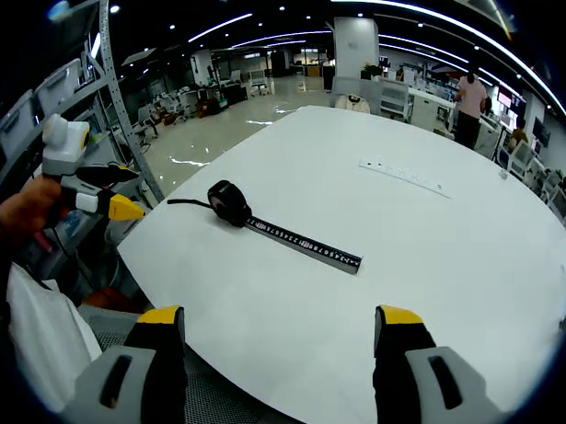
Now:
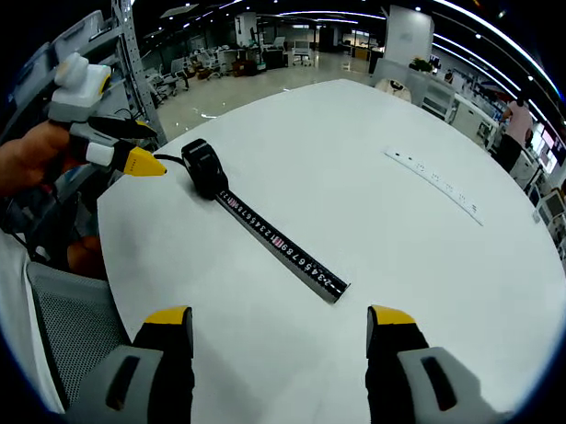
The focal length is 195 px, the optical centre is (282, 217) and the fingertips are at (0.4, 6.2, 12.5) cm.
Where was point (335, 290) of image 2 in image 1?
[354, 264]
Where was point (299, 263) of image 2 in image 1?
[324, 253]
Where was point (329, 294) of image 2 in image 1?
[351, 267]
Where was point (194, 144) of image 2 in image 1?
[220, 185]
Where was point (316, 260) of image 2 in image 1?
[336, 248]
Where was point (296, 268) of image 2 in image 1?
[323, 257]
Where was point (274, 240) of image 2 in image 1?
[302, 243]
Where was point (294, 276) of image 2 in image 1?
[322, 263]
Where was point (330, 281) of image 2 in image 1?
[349, 259]
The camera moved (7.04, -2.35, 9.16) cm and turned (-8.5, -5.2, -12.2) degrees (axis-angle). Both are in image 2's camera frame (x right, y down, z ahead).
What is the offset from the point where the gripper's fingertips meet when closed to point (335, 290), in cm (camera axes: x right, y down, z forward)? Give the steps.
Match in image 1: (354, 264)
Lens distortion: small
With the camera's turn undone = (354, 264) rotated by (8.5, 5.2, 12.2) degrees = (363, 252)
Parallax in y = 252 - 290 = -38 px
Pixels from centre = 252 - 217 = 35 px
Depth = (focal length * move down - pixels from centre * move ahead) / parallax = (195 * (-2.35) - 35 * 9.16) / (-38) = (-458.25 - 320.6) / (-38) = -778.85 / (-38) = 20.5 cm
Right of the camera ≈ 5.9 cm
Down from the camera ≈ 8.3 cm
Offset = (right, down, depth) - fingertips = (5.9, 8.3, 20.5) - (0.4, 6.2, 12.5) = (5.5, 2.1, 8.0) cm
Between the fingers? no
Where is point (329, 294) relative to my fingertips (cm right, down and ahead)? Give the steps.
Match in image 1: (351, 267)
Lens distortion: small
With the camera's turn undone = (351, 267) rotated by (8.5, 5.2, 12.2) degrees = (360, 254)
Parallax in y = 254 - 294 = -40 px
Pixels from centre = 254 - 217 = 37 px
Depth = (focal length * move down - pixels from centre * move ahead) / parallax = (195 * (-2.35) - 37 * 9.16) / (-40) = (-458.25 - 338.92) / (-40) = -797.17 / (-40) = 19.9 cm
Right of the camera ≈ 5.2 cm
Down from the camera ≈ 8.5 cm
Offset = (right, down, depth) - fingertips = (5.2, 8.5, 19.9) - (0.4, 6.2, 12.5) = (4.8, 2.3, 7.4) cm
Between the fingers? no
